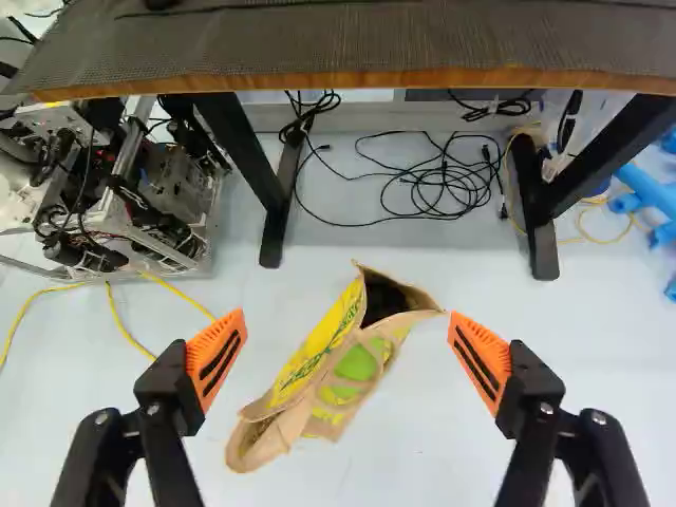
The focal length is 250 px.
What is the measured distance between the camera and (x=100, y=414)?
0.102m

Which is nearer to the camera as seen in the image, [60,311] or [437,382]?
[437,382]

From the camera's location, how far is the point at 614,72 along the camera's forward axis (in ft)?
0.708

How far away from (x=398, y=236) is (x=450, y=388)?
19.04 inches

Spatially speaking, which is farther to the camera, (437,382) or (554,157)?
(554,157)

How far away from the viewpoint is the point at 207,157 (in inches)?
34.17

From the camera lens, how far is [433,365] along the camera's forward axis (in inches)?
28.23

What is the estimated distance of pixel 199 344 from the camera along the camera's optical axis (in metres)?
0.138

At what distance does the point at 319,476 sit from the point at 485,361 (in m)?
0.728

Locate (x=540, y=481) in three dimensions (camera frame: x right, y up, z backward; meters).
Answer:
(0.063, -0.072, -0.080)

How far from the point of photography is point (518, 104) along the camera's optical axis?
854 millimetres

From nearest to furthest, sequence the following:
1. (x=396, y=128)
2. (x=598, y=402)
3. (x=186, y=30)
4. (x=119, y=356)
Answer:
(x=186, y=30) → (x=598, y=402) → (x=119, y=356) → (x=396, y=128)

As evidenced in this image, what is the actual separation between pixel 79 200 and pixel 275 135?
0.761 meters

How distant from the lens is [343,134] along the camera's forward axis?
104.9cm

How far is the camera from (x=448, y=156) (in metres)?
0.967

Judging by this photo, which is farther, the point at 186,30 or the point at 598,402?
the point at 598,402

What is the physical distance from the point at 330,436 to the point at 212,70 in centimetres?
75.8

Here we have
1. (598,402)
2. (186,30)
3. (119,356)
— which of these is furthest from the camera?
(119,356)

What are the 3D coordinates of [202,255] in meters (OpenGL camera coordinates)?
(-0.457, 0.027, -0.792)

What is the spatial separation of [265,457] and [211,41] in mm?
612

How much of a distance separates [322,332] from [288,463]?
35.8cm

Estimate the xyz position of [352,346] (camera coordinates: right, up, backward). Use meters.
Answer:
(0.009, -0.175, -0.531)

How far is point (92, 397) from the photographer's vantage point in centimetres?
75.1
